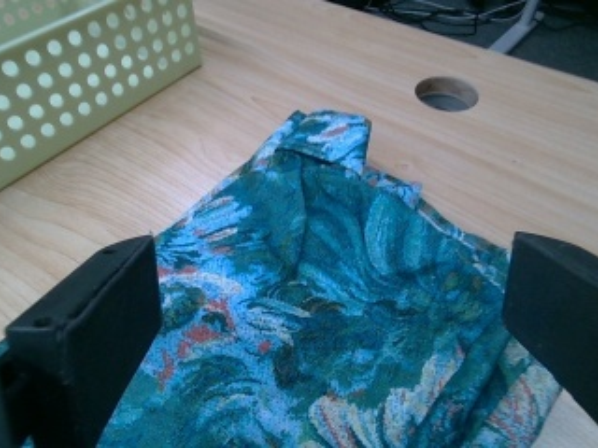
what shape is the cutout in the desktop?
round

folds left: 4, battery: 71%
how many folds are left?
4 folds

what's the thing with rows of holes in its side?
a plastic basket

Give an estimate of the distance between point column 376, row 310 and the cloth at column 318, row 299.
approximately 2.8 centimeters

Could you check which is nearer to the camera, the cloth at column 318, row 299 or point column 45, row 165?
the cloth at column 318, row 299

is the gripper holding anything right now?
no, the jaws are open

